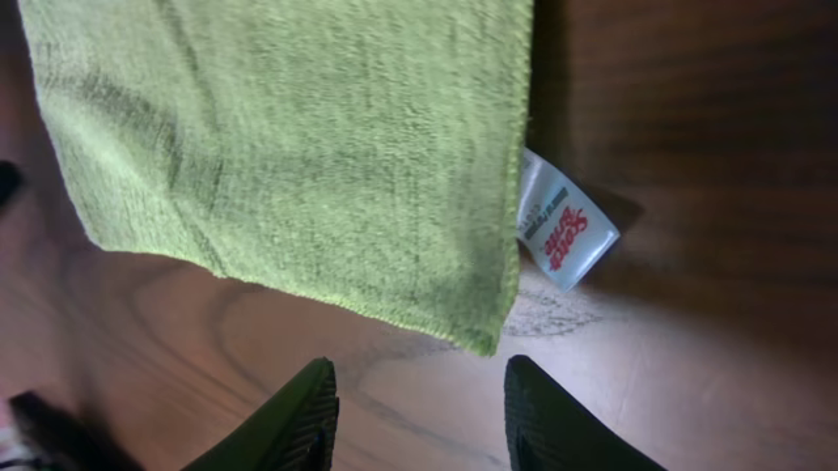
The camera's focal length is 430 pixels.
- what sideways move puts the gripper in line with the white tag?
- Right by 1.5 inches
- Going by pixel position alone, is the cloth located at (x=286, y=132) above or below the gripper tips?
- Above
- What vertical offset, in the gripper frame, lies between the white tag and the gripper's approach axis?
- Up by 1.1 inches
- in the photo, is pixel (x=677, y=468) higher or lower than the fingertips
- Lower
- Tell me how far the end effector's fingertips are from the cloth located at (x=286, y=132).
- 3.9 inches
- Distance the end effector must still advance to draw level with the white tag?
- 1.0 inches
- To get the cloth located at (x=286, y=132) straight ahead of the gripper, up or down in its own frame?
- Up
